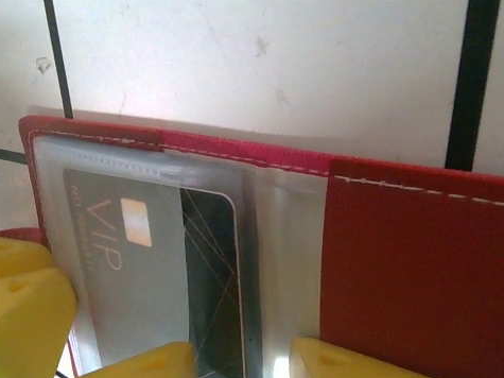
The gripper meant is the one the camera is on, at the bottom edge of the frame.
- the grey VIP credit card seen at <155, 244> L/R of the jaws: left
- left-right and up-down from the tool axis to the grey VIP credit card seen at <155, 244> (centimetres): left by 2.0, then up by 2.0
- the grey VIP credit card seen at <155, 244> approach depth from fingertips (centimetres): 1.7
